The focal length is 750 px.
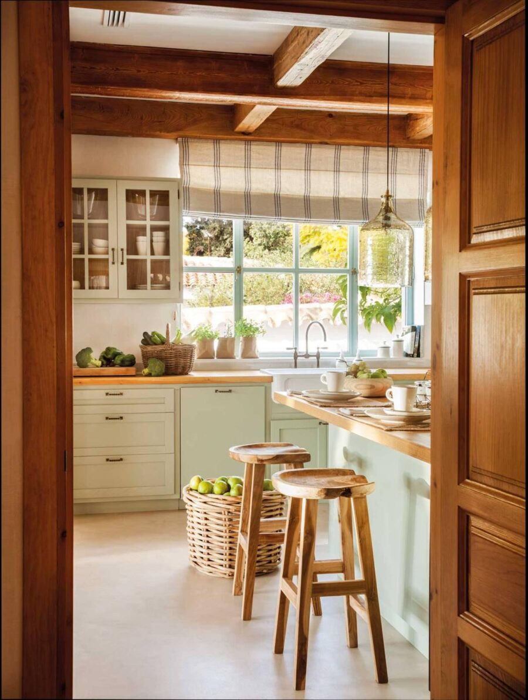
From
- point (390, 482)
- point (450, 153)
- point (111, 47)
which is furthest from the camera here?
point (111, 47)

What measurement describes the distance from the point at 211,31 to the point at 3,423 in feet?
9.81

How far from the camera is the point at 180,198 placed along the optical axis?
5488 mm

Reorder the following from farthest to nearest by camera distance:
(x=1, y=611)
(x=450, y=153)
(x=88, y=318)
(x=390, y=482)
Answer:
(x=88, y=318)
(x=390, y=482)
(x=450, y=153)
(x=1, y=611)

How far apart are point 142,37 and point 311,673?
340 centimetres

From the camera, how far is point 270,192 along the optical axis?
5.84 meters

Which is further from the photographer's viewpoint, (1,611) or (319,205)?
(319,205)

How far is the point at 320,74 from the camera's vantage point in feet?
15.1

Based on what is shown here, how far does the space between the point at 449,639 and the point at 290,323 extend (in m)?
4.15

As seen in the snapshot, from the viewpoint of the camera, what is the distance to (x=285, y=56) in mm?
4176

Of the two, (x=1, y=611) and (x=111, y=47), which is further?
(x=111, y=47)

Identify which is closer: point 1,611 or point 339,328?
point 1,611

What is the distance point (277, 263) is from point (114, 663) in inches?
152

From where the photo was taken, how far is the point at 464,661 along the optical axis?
2.10m

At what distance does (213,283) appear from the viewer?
596 centimetres

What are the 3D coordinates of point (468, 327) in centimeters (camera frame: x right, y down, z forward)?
(57, -6, 209)

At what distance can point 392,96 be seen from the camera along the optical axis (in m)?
4.70

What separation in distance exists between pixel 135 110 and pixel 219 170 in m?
0.75

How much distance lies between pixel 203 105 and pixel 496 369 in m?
4.15

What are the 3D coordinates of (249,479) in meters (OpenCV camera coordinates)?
(-0.07, 0.61, 3.51)

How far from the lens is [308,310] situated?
245 inches

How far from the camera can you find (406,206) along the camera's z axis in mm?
6117

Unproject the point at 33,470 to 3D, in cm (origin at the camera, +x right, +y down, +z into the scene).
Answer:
(-57, 30, 185)
